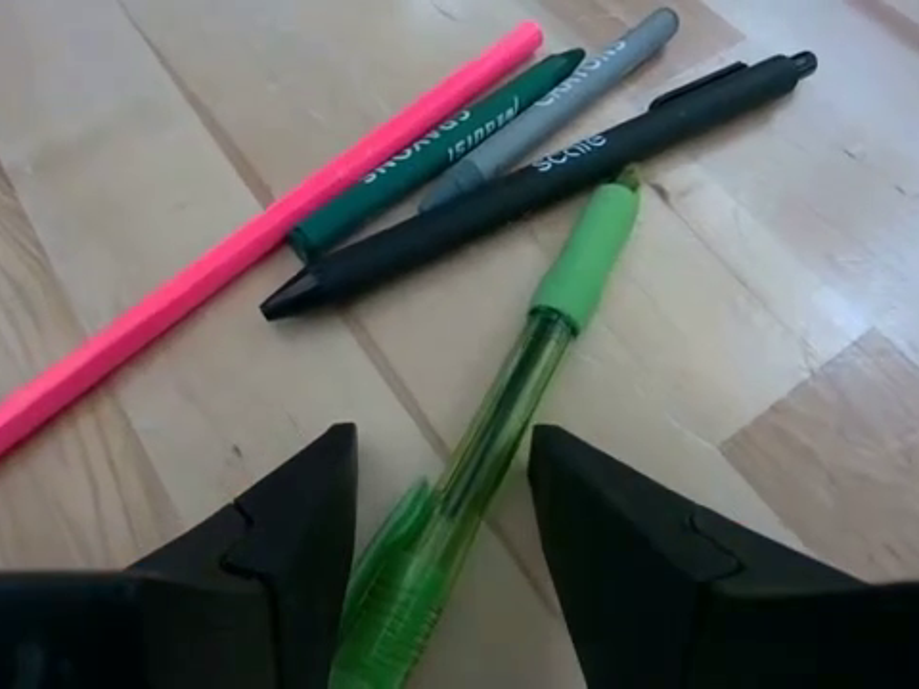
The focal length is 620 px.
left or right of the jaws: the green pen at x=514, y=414 Right
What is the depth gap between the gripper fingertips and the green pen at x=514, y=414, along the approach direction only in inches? 0.2 inches
